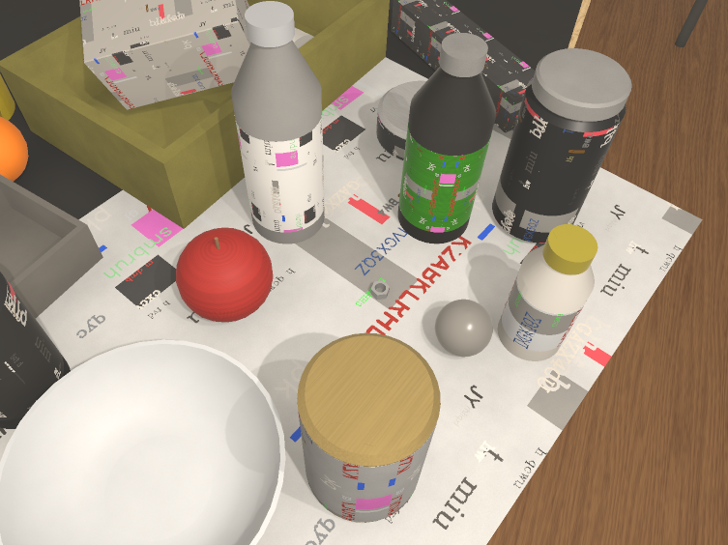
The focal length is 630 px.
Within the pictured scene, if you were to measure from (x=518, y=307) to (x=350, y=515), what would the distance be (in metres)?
0.173

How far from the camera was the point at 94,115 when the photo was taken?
489 mm

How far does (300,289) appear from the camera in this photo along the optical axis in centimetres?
48.9

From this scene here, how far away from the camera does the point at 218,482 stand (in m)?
0.395

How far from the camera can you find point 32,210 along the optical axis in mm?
498

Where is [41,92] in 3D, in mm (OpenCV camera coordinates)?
(-265, -148, 508)

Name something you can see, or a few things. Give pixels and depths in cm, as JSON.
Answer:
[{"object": "ball", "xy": [463, 328], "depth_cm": 42.9}, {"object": "bottle", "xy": [279, 129], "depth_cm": 41.6}, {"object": "jar", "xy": [559, 141], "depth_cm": 43.1}, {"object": "tray", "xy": [26, 238], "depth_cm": 50.6}]

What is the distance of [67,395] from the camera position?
39.4cm

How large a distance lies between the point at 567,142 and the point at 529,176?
45 mm

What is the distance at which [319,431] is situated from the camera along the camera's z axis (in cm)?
30.7

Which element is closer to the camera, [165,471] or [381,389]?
[381,389]

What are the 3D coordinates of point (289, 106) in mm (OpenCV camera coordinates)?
(-49, -108, 407)

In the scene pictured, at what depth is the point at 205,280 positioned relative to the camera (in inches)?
16.62

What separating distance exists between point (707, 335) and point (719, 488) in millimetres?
295

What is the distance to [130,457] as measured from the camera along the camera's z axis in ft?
1.321

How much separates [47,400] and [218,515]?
12.6 cm

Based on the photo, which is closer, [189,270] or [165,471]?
[165,471]

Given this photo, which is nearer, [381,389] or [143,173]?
[381,389]
